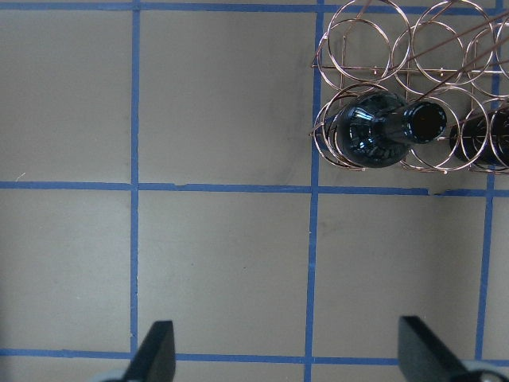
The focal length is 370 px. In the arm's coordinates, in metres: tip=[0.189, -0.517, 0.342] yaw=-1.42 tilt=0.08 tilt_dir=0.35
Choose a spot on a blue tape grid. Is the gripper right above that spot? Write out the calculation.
Blue tape grid: at (324, 360)
Going straight down, the gripper lands at: (270, 230)
Error right in the picture: about 0.073 m
Error up in the picture: about -0.185 m
Picture right, in the arm's axes = (cos(yaw), sin(yaw)) = (cos(-1.42), sin(-1.42)) = (0.150, -0.989)
Picture up, in the arm's axes = (-sin(yaw), cos(yaw)) = (0.989, 0.150)
Move = error right * picture right + error up * picture up = 0.073 * (0.150, -0.989) + (-0.185) * (0.989, 0.150) = (-0.172, -0.100) m
New position = tip + move = (0.189, -0.517) + (-0.172, -0.100) = (0.017, -0.617) m
Length of the move = sqrt((-0.172)^2 + (-0.100)^2) = 0.199 m
Lined up (within 0.02 m)? 0.199 >= 0.02, so no
